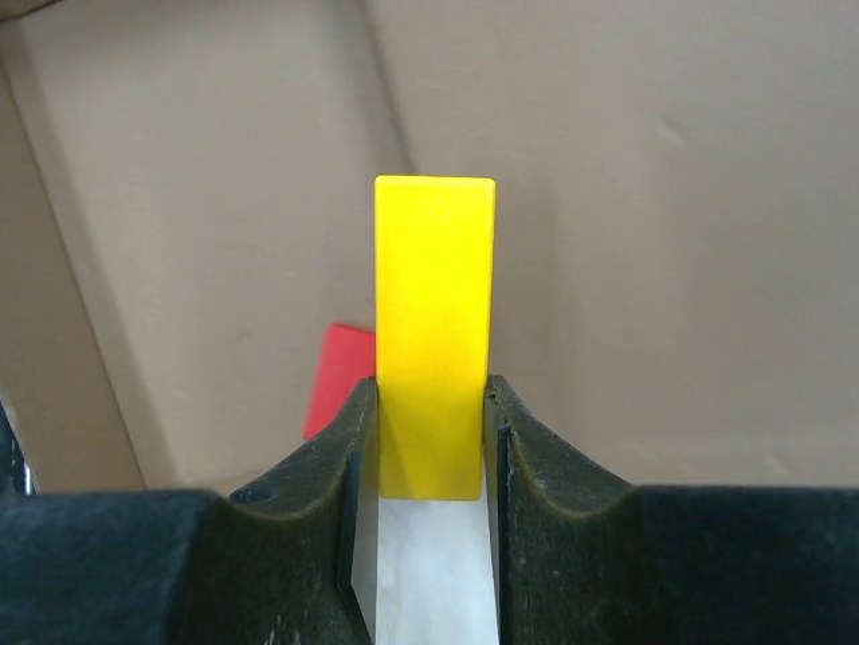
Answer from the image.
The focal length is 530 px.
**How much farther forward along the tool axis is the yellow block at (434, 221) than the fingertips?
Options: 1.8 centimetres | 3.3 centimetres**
1.8 centimetres

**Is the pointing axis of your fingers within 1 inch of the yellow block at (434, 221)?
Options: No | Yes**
No

